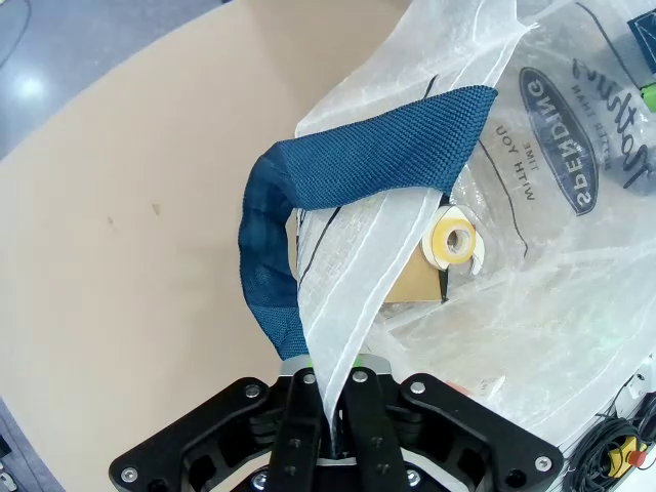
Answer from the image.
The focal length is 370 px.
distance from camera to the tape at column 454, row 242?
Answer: 14.7 inches.
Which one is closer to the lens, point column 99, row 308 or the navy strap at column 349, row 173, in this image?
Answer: The navy strap at column 349, row 173.
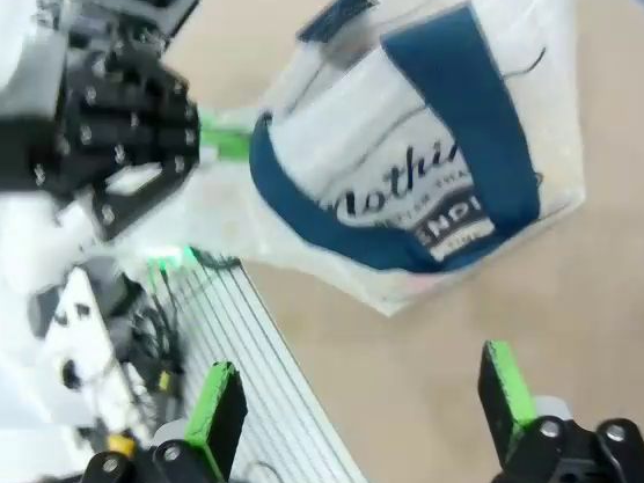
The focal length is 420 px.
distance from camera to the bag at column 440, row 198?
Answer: 9.2 inches.
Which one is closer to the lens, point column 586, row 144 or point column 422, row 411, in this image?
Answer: Point column 586, row 144.
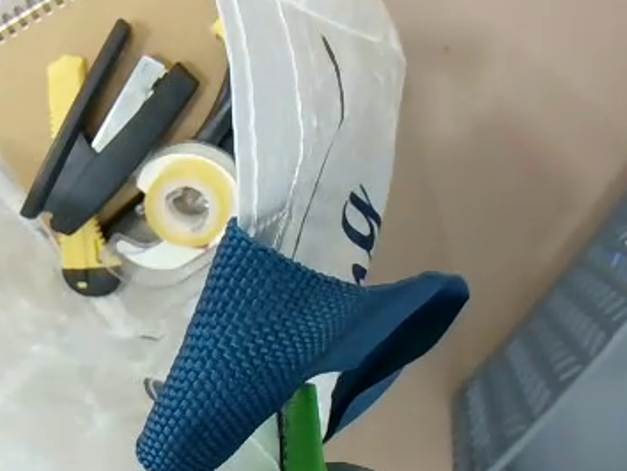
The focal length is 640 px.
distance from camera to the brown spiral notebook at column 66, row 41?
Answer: 13.2 inches.
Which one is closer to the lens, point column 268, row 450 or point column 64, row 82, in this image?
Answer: Point column 268, row 450.
